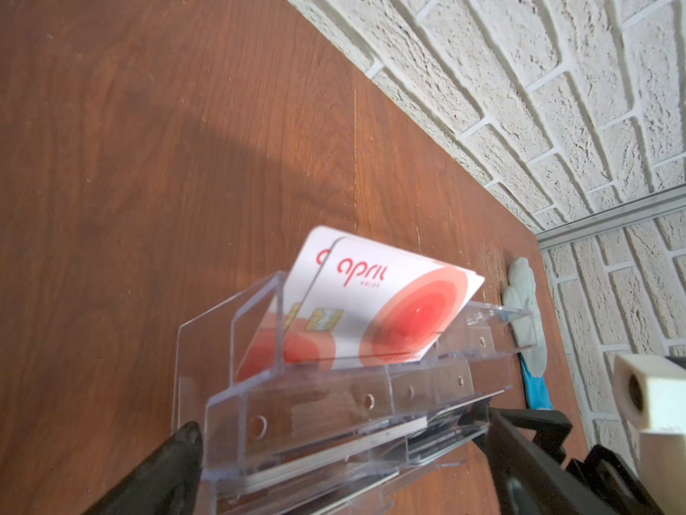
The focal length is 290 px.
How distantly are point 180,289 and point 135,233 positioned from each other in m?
0.03

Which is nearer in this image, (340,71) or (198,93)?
(198,93)

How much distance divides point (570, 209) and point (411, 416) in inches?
27.14

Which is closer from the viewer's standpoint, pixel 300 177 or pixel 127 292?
pixel 127 292

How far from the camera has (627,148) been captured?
461mm

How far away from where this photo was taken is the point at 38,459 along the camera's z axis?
101 millimetres

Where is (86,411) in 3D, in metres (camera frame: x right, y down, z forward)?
(-0.102, 0.057, 0.112)

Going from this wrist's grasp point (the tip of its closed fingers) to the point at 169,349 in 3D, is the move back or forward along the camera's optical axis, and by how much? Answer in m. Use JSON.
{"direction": "forward", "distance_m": 0.045}

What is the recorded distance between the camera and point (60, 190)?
0.422 ft

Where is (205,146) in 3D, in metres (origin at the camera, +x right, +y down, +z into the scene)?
(-0.085, -0.064, 0.182)

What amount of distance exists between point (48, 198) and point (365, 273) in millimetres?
142

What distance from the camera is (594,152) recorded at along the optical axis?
1.536ft

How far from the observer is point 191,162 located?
0.17m

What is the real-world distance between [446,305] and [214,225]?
0.13m

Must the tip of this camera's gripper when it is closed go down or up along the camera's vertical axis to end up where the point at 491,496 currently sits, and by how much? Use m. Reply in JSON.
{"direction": "down", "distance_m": 0.168}

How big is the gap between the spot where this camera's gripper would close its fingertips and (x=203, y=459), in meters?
0.04

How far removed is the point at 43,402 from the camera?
106 millimetres

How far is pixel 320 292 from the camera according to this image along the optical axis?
80mm

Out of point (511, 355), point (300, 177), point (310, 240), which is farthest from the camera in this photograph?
point (511, 355)

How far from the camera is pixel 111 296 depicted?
12.9 centimetres

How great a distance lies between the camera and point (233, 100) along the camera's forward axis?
0.677 feet

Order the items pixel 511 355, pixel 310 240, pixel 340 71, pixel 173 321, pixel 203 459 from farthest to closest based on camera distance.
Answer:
1. pixel 511 355
2. pixel 340 71
3. pixel 173 321
4. pixel 203 459
5. pixel 310 240

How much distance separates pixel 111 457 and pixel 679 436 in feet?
0.84

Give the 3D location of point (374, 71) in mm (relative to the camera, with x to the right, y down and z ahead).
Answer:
(37, -206, 349)

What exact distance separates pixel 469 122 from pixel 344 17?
0.708ft

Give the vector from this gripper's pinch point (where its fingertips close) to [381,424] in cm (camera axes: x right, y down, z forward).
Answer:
(1.5, 0.8, 2.1)

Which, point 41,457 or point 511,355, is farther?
point 511,355
